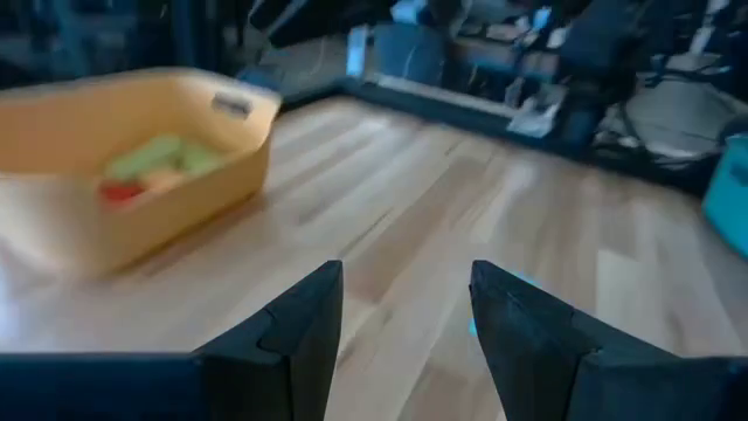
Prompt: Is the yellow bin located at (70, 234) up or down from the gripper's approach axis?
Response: down

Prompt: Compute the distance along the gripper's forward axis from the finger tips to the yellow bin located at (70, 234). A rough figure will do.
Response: approximately 93 mm

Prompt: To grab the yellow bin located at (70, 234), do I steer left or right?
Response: left

